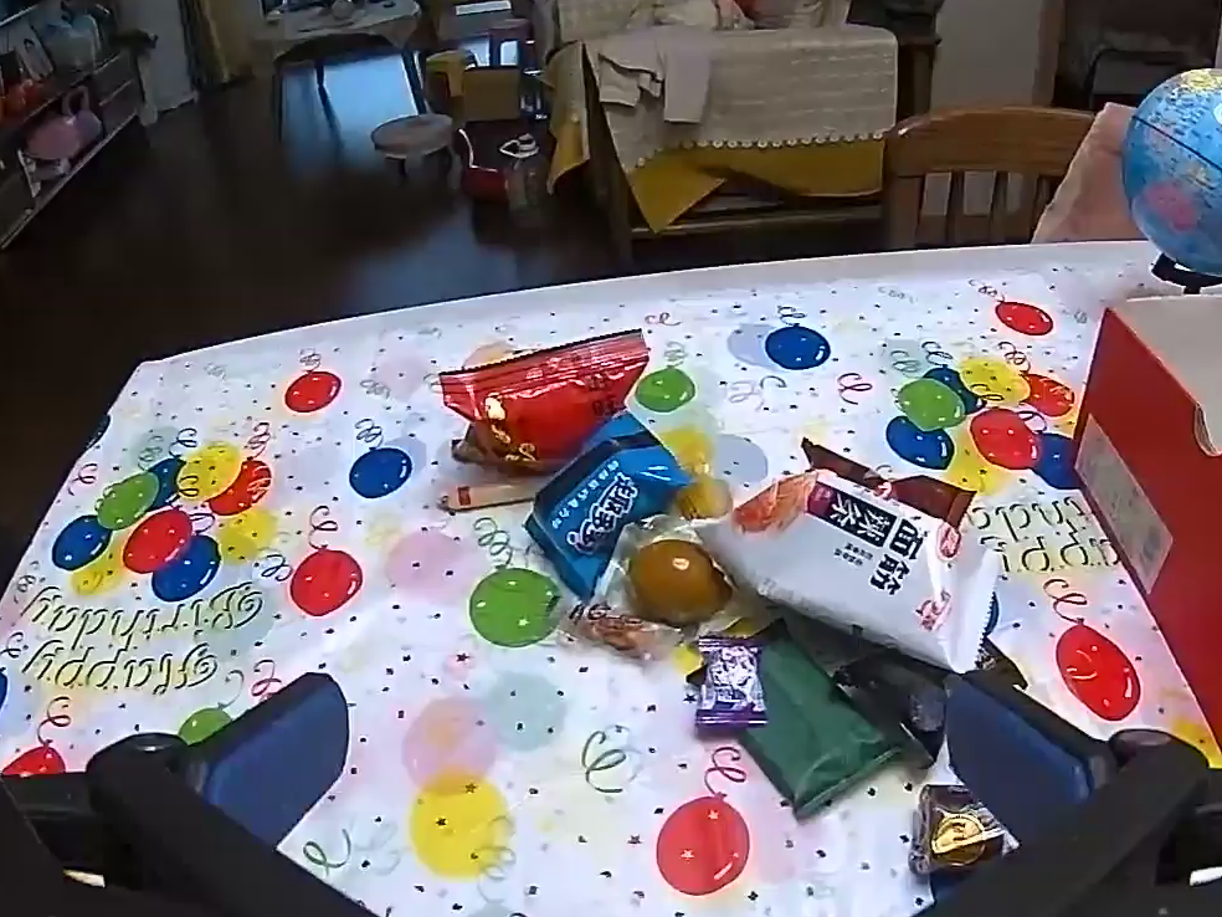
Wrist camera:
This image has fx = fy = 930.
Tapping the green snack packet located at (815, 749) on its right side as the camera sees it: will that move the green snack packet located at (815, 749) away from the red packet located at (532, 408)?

no

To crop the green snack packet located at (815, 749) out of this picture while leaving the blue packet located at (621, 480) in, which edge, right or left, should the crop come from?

right

